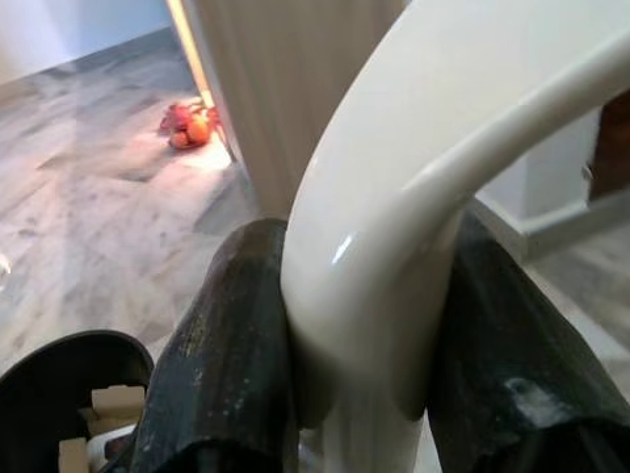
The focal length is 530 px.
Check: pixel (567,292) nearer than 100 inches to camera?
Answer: yes
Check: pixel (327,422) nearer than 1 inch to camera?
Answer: no
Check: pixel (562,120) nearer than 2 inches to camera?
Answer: no
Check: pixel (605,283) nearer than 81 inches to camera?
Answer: yes
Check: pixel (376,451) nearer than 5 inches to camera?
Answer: yes
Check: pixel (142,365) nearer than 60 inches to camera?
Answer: yes
